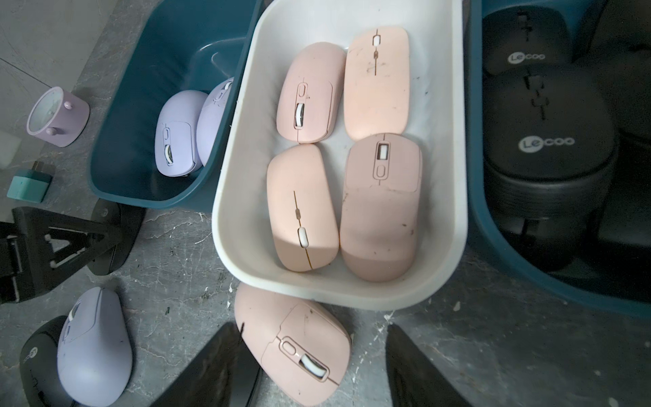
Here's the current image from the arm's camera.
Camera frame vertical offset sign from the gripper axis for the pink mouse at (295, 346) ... down
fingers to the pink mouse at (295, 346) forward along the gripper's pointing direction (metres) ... 0.038
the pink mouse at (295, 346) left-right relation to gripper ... left
